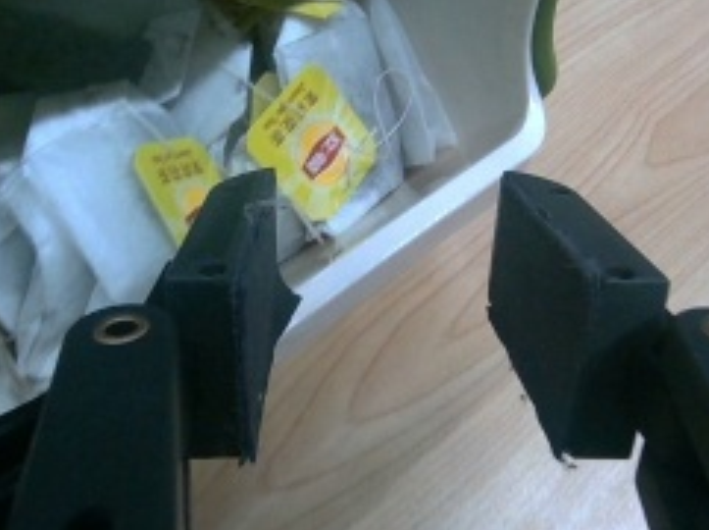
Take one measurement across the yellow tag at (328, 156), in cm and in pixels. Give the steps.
Real span ≈ 3.0 cm
Edges: (274, 102), (358, 186)
Span in pixels = √((358 − 274)² + (186 − 102)²) = 119 px
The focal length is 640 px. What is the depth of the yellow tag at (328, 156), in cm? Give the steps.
Distance from the camera = focal length × real span / span in pixels = 640 × 3.0 / 119 = 16.1 cm
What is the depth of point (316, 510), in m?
0.156
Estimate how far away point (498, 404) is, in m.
0.176
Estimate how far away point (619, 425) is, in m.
0.079
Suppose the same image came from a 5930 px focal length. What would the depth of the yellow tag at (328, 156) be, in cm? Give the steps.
Distance from the camera = focal length × real span / span in pixels = 5930 × 3.0 / 119 = 149.5 cm
